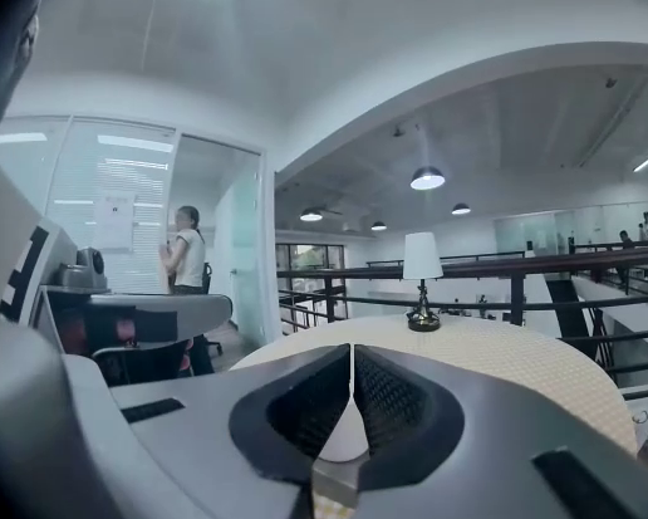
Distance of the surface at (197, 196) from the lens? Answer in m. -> 1.604 m.
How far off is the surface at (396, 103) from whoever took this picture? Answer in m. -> 0.994 m.
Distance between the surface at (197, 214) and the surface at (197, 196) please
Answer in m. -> 0.166 m.
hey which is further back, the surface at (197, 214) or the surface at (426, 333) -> The surface at (197, 214).
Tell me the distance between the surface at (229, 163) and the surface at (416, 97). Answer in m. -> 1.789 m.
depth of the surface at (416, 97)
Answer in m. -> 0.904 m.
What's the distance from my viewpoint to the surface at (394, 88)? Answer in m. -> 0.932 m.
